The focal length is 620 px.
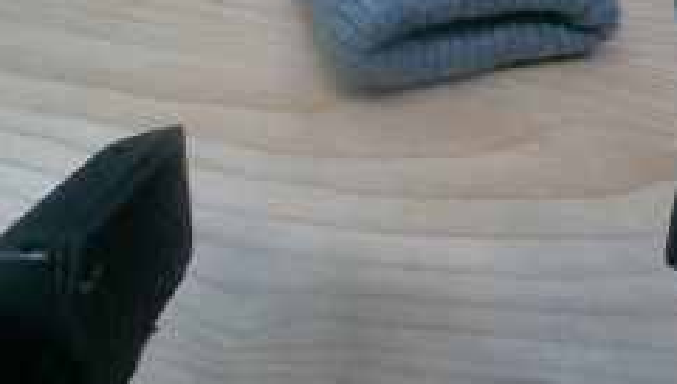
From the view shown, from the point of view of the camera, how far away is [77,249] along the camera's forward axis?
0.065m

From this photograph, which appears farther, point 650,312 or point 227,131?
point 227,131

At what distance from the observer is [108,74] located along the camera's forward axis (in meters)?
0.174

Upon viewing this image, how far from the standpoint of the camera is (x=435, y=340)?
127 millimetres

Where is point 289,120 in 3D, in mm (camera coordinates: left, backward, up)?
(13, -163, 19)

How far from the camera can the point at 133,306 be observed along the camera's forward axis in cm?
8.0

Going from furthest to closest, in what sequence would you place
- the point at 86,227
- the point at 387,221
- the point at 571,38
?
1. the point at 571,38
2. the point at 387,221
3. the point at 86,227

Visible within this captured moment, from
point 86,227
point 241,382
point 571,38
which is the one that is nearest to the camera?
point 86,227

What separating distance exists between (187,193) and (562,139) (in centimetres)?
10.3

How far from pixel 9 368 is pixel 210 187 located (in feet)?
0.281

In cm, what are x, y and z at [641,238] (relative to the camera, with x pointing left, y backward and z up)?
(-7.0, -14.0, -1.1)

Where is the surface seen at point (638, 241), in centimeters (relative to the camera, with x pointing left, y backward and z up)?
(-7.0, -14.0, -1.1)

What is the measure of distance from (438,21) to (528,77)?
0.038 meters

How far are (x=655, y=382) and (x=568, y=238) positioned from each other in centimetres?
3.4

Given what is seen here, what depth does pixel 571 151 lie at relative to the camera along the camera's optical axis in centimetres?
15.6

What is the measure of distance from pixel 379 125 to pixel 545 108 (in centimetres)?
4.6

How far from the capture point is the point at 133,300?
0.261ft

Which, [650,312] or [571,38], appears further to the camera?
[571,38]

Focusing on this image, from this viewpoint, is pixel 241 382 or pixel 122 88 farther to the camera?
pixel 122 88

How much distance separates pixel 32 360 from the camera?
67mm

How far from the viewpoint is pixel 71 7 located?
0.192 meters

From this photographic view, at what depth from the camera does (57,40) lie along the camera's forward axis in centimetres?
18.2

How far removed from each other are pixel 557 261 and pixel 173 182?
0.088 m
